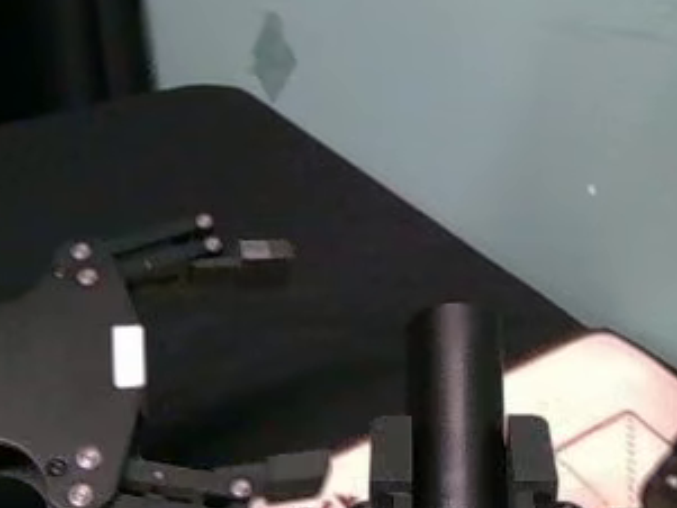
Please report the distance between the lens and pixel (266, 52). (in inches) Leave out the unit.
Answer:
28.4
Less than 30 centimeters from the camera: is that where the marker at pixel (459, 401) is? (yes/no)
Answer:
yes
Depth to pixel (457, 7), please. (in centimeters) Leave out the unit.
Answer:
50.9
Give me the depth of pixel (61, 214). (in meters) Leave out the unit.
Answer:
0.601
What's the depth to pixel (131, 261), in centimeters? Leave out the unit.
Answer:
29.0
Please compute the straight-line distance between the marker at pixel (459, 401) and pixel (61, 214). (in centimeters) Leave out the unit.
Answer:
48.4
